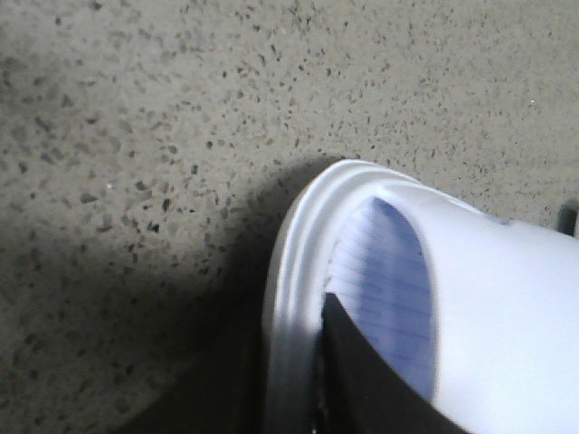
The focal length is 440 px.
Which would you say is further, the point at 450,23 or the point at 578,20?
the point at 578,20

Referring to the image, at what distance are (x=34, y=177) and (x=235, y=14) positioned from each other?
0.069 meters

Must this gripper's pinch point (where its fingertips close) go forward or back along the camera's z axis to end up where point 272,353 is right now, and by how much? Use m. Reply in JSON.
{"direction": "back", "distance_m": 0.027}

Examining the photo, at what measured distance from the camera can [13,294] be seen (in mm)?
90

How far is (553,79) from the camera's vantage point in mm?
280

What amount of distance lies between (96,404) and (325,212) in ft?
0.221

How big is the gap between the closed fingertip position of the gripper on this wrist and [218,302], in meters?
0.020

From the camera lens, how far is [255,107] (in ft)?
0.427

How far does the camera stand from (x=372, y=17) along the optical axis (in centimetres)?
16.5

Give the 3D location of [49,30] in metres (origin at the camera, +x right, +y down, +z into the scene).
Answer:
(-0.051, -0.036, 0.095)

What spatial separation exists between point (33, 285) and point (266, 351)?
0.163 ft

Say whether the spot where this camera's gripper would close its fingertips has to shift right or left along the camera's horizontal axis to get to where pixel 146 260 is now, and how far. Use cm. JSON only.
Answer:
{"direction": "left", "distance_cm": 3.4}

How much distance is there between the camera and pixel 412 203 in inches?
5.21

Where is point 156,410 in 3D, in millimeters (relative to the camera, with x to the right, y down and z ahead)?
(-19, 31, 65)

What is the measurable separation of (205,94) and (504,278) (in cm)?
9.5

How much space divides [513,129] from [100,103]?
8.52 inches

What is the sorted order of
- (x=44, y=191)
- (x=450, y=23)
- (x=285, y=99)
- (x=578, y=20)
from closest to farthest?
(x=44, y=191)
(x=285, y=99)
(x=450, y=23)
(x=578, y=20)

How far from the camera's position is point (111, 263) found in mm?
103

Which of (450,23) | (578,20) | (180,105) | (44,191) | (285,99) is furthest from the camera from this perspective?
(578,20)

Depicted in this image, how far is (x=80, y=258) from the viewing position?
0.099 meters

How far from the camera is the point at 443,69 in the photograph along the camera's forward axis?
197 mm

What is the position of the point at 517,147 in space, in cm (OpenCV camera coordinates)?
(12.5, -2.8, 24.6)

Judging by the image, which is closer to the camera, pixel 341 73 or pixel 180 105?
pixel 180 105

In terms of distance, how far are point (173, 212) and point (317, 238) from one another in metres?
0.038

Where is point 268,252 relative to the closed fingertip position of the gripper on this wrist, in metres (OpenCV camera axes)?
(-0.006, -0.017, 0.016)

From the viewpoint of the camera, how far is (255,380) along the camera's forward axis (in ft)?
0.275
